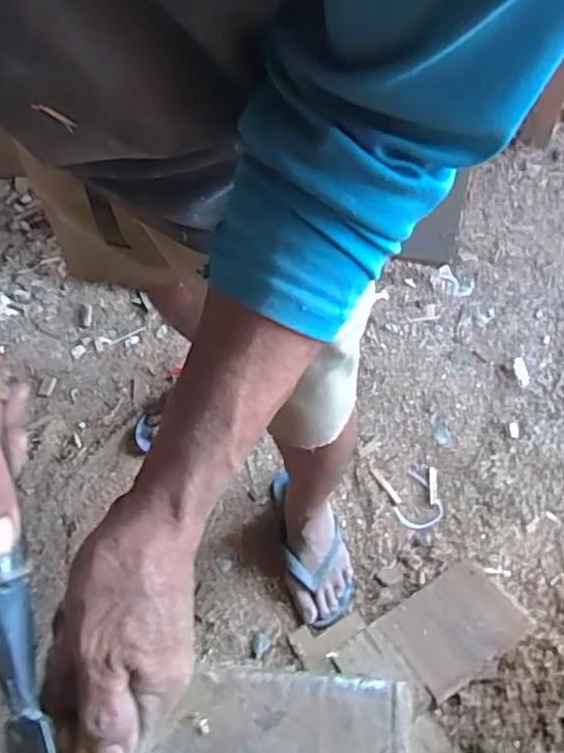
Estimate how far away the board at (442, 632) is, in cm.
89.2
